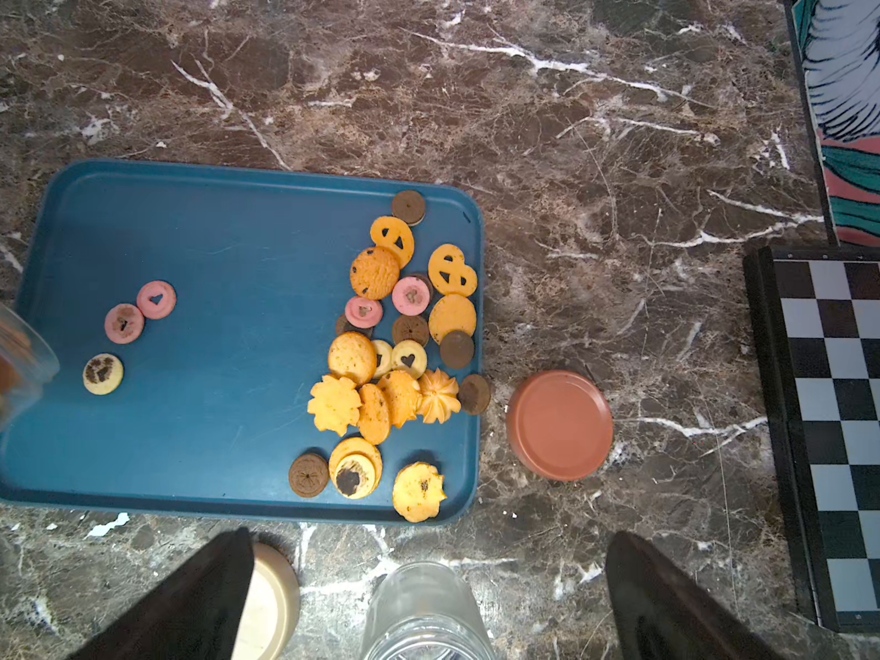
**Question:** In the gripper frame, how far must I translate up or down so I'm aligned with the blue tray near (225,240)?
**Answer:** up by 1.5 cm

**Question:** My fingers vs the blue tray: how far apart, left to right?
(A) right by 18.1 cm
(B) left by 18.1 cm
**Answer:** B

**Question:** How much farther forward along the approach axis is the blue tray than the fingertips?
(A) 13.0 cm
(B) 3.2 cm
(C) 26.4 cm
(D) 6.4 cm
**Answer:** C

